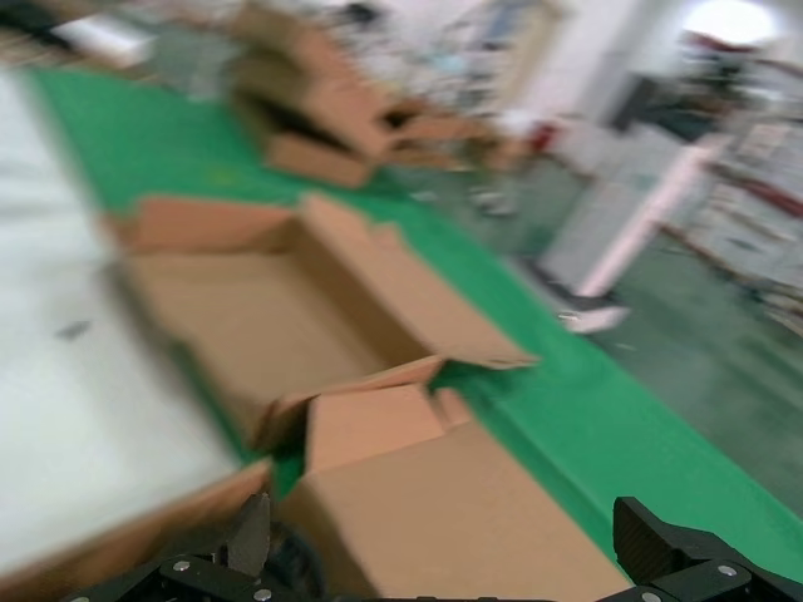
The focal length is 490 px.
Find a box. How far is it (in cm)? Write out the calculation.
Location: (294, 147)
Opposite edges: (242, 123), (369, 179)
Span in pixels = sqrt((369 - 242)**2 + (179 - 123)**2) = 139 px
True span ~ 22.7 cm
Depth = focal length * true span / span in pixels = 490 * 22.7 / 139 = 80.0 cm
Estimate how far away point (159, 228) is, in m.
0.446
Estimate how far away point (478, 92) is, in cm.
545.0
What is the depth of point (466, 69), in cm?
521.7
